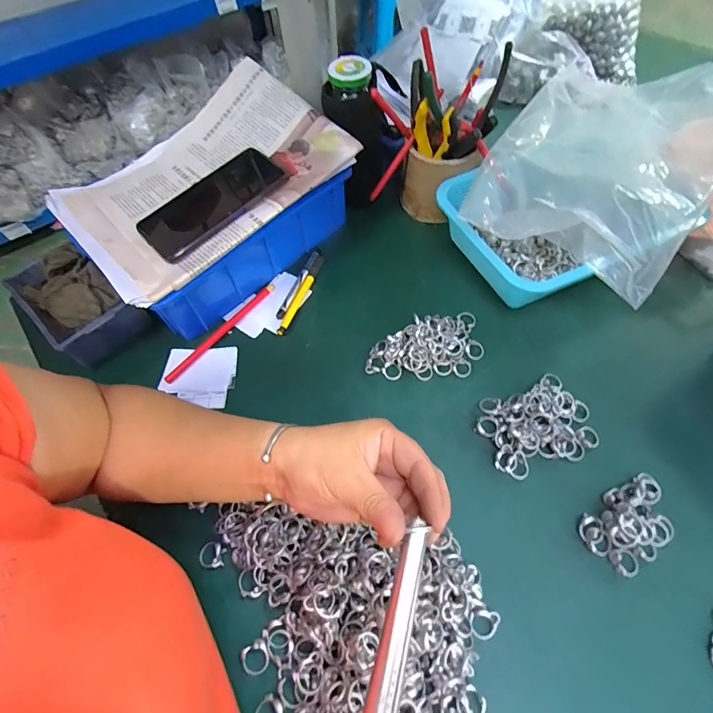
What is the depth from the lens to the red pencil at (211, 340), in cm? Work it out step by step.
Opposite edges: (165, 382), (273, 284)
Real span across the view: about 17.0 cm
Apparent span = sqrt((273 - 165)^2 + (382 - 284)^2) = 146 px
Focal length: about 390 px
Distance from the camera = focal length * real span / apparent span = 390 * 17.0 / 146 = 45.4 cm
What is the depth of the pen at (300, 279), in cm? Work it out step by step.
Opposite edges: (319, 251), (276, 318)
Real span across the view: about 10.0 cm
Apparent span = sqrt((319 - 276)^2 + (318 - 251)^2) = 80 px
Distance from the camera = focal length * real span / apparent span = 390 * 10.0 / 80 = 48.8 cm
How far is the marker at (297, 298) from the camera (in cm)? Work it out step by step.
Opposite edges: (320, 253), (279, 335)
Real span across the view: about 11.4 cm
Apparent span = sqrt((320 - 279)^2 + (335 - 253)^2) = 92 px
Distance from the camera = focal length * real span / apparent span = 390 * 11.4 / 92 = 48.3 cm
